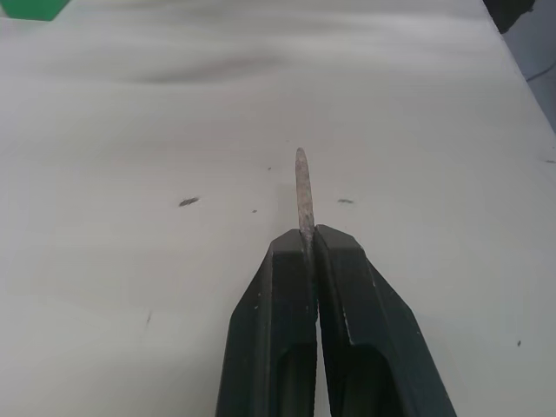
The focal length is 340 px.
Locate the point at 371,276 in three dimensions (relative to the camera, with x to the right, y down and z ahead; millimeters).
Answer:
(19, 14, 69)

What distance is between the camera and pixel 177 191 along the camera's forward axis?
13.4 centimetres

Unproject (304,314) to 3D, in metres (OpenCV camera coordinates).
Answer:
(0.005, 0.019, 0.062)

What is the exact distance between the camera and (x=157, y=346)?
0.328 ft

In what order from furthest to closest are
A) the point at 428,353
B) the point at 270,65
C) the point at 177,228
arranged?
1. the point at 270,65
2. the point at 177,228
3. the point at 428,353

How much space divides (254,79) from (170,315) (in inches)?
4.82

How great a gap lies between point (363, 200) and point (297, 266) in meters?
0.066

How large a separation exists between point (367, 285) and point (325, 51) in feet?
0.522

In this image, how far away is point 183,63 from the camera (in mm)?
182

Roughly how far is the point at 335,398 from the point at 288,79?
0.492 ft

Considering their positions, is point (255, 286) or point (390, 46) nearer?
point (255, 286)

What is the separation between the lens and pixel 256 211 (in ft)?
0.417

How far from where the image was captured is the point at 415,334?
0.062m

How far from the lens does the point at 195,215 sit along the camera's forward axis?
0.128 meters

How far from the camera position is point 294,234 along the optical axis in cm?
8.7

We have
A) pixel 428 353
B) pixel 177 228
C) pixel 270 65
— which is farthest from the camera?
pixel 270 65

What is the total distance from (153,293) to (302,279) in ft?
0.205

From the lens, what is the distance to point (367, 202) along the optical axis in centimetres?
12.9

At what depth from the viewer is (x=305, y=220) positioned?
0.366 ft

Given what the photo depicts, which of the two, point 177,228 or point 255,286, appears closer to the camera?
point 255,286

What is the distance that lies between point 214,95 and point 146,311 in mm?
107

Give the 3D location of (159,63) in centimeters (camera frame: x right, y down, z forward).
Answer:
(-6.3, -7.6, 18.1)
